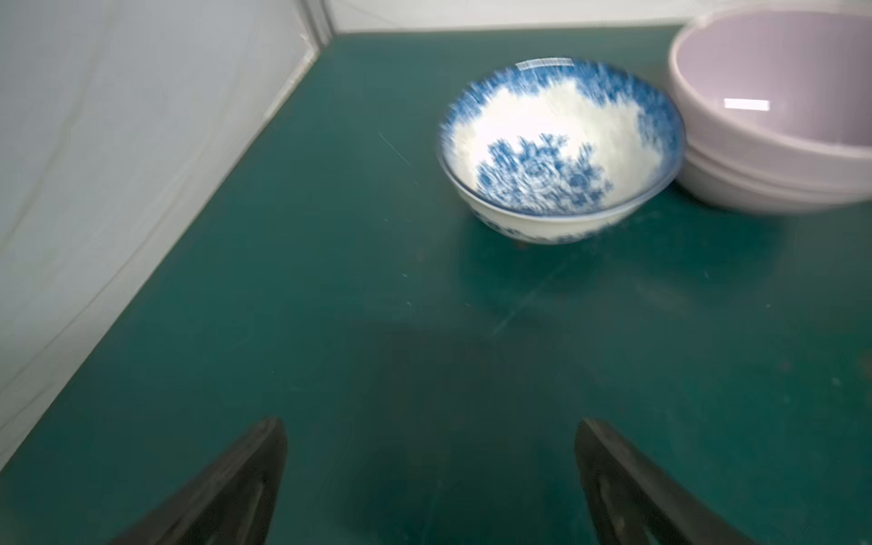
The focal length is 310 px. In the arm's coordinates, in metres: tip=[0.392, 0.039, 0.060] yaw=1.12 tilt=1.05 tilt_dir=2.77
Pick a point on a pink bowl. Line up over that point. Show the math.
Pink bowl: at (770, 69)
Spot straight below the gripper: (449, 450)
Gap right in the picture ≈ 0.196 m
Gap up in the picture ≈ 0.175 m
Picture right, in the arm's axes = (cos(yaw), sin(yaw)) = (cos(1.12), sin(1.12)) = (0.436, 0.900)
Picture up, in the arm's axes = (-sin(yaw), cos(yaw)) = (-0.900, 0.436)
Move = gap right · picture right + gap up · picture up = 0.196 · (0.436, 0.900) + 0.175 · (-0.900, 0.436) = (-0.072, 0.253) m
Goal = tip + move = (0.392, 0.039) + (-0.072, 0.253) = (0.320, 0.292) m
Distance to move = √((-0.072)² + 0.253²) = 0.263 m
Lined up already (within 0.02 m)? 0.263 ≥ 0.02, so no
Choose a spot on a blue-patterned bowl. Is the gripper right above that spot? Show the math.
Blue-patterned bowl: at (561, 137)
Spot straight below the gripper: (449, 450)
Gap right in the picture ≈ 0.083 m
Gap up in the picture ≈ 0.170 m
Picture right, in the arm's axes = (cos(yaw), sin(yaw)) = (cos(1.12), sin(1.12)) = (0.436, 0.900)
Picture up, in the arm's axes = (-sin(yaw), cos(yaw)) = (-0.900, 0.436)
Move = gap right · picture right + gap up · picture up = 0.083 · (0.436, 0.900) + 0.170 · (-0.900, 0.436) = (-0.117, 0.149) m
Goal = tip + move = (0.392, 0.039) + (-0.117, 0.149) = (0.275, 0.188) m
Distance to move = √((-0.117)² + 0.149²) = 0.189 m
Lined up (within 0.02 m)? 0.189 ≥ 0.02, so no
